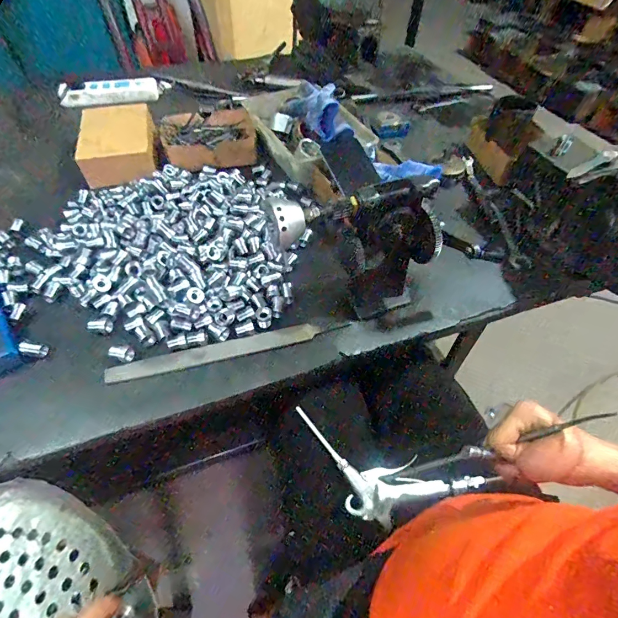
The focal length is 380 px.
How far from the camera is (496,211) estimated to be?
65.0 cm

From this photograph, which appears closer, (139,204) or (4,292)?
(4,292)

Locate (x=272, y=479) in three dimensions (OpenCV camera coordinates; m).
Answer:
(-0.041, 0.195, 0.437)

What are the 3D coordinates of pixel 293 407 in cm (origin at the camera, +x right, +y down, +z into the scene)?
(-1.9, 12.3, 47.5)

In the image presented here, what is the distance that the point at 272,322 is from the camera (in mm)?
502

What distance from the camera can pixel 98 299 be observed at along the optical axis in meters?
0.501

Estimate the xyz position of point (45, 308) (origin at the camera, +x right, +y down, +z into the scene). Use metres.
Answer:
(-0.339, 0.000, 0.490)

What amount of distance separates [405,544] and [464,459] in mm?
124

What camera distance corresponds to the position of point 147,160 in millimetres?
678

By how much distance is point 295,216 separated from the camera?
37.7cm

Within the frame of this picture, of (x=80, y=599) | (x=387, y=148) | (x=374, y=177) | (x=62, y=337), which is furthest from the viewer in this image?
(x=387, y=148)

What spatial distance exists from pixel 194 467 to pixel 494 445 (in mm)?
309

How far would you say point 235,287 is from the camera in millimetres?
508

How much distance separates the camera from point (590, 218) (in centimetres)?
51.7

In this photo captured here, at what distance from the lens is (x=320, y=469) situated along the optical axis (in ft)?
1.477

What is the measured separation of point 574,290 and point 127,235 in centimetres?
67.3

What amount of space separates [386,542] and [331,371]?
195 millimetres

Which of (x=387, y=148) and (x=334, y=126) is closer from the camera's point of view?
(x=334, y=126)

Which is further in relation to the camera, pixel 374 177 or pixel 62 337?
pixel 374 177

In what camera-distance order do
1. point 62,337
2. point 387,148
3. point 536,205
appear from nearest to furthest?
point 62,337 → point 536,205 → point 387,148

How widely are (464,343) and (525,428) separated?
0.200 metres

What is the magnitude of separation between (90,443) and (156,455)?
0.070 meters

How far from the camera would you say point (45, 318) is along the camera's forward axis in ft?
1.579
